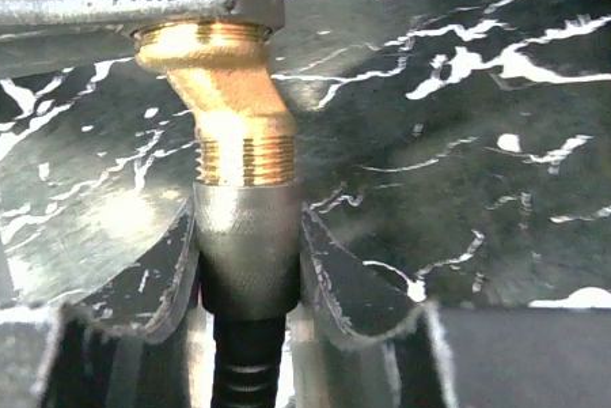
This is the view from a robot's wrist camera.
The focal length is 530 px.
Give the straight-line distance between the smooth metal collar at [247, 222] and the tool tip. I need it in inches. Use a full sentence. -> The smooth metal collar at [247, 222] sits 2.0 in from the gripper's fingertips.
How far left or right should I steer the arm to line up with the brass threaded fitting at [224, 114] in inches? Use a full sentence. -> The lateral shift required before the jaws line up with the brass threaded fitting at [224, 114] is 0.2 in left.
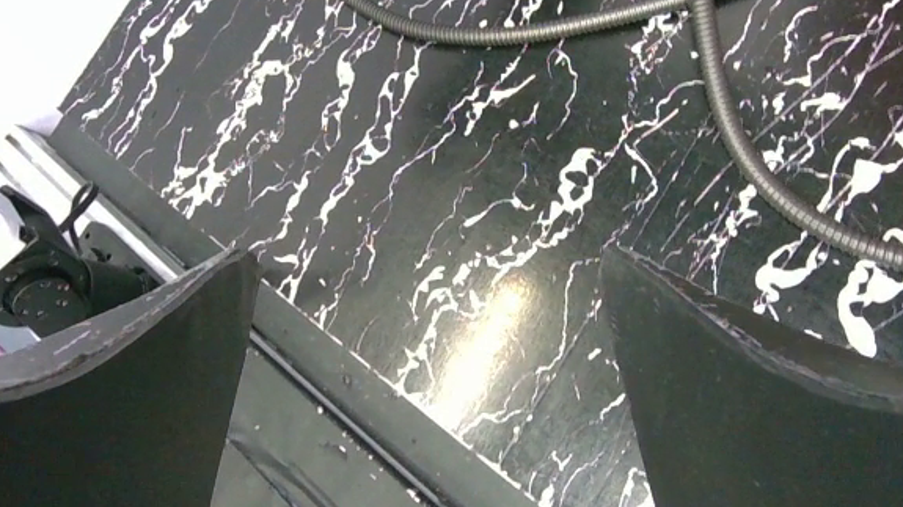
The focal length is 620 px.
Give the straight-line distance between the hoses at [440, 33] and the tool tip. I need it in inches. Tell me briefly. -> The hoses at [440, 33] sit 13.7 in from the gripper's fingertips.
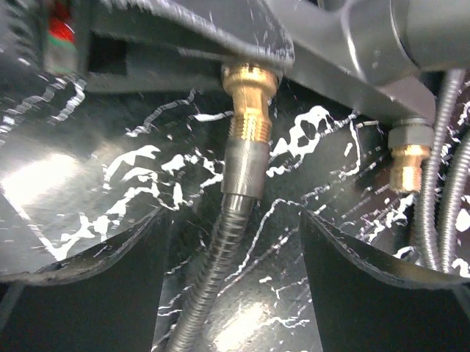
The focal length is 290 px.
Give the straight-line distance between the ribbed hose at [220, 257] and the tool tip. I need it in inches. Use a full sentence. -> The ribbed hose at [220, 257] sits 1.0 in from the gripper's fingertips.
